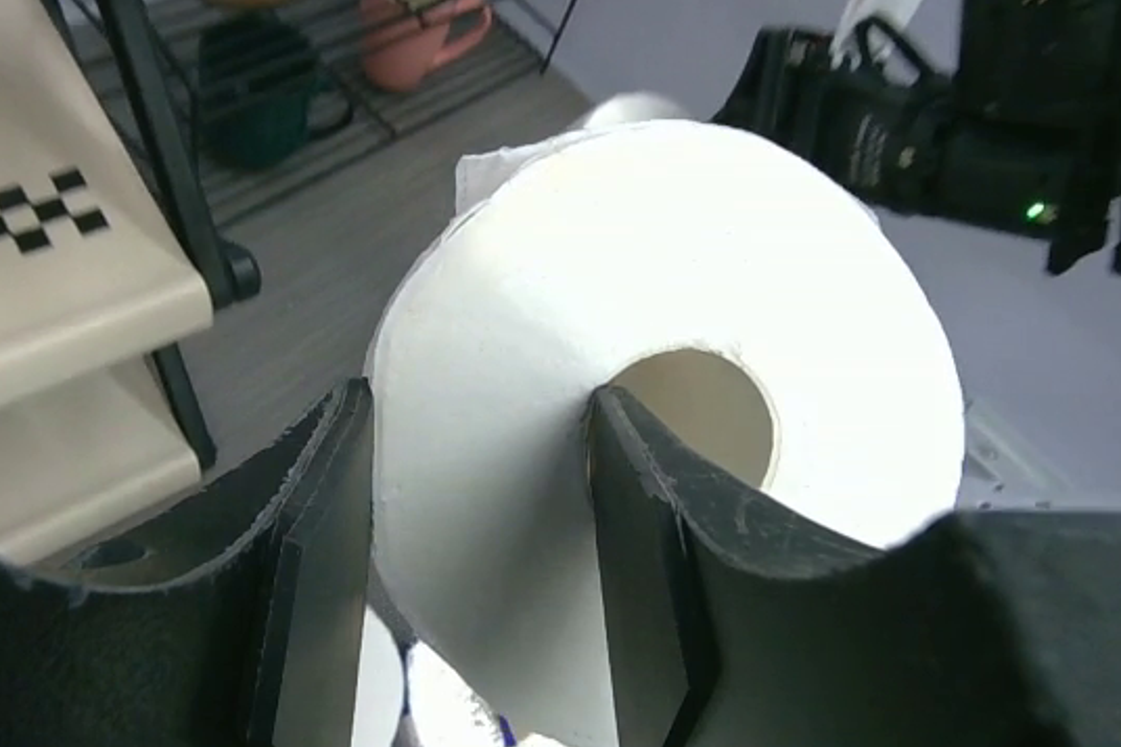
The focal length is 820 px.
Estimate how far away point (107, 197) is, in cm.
36.4
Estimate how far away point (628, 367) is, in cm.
14.4
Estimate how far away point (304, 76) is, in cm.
61.9
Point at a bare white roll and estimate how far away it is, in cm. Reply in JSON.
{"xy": [678, 250], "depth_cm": 14.0}
